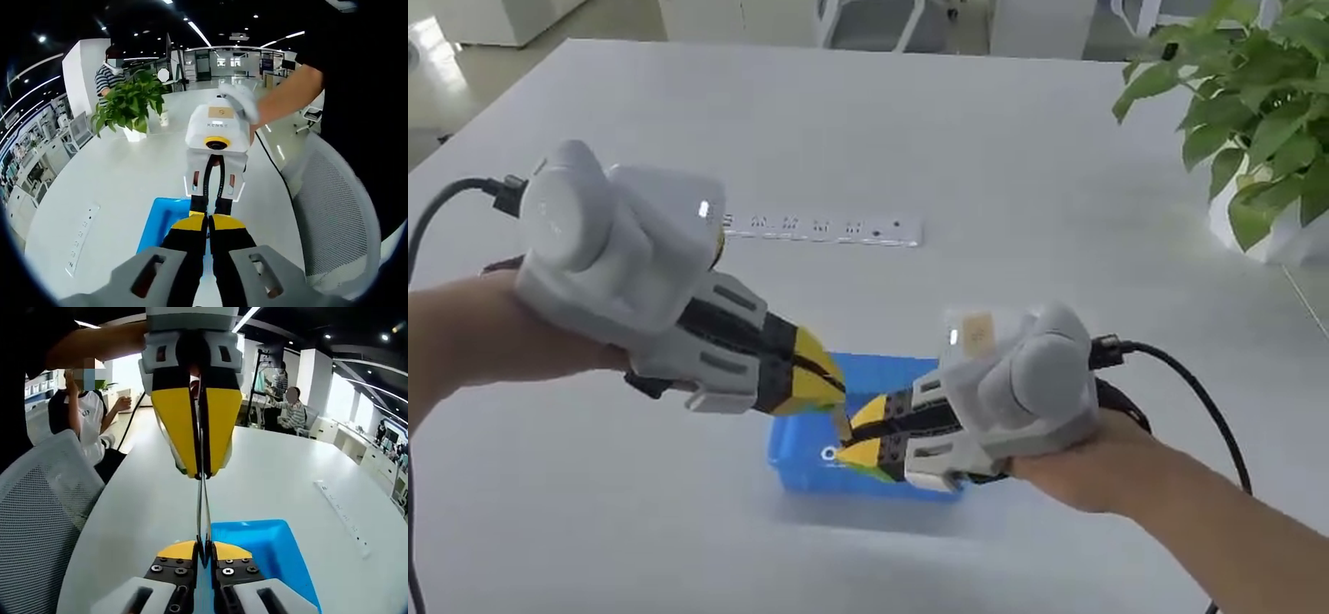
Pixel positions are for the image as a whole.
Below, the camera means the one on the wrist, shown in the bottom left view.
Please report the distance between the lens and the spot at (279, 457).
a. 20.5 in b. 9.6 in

a.

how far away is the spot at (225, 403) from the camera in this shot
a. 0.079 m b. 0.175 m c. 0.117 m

a.

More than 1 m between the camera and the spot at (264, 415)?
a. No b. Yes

b.

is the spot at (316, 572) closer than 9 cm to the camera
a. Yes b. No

b.

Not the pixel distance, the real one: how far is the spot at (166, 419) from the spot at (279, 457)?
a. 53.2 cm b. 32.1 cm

a.

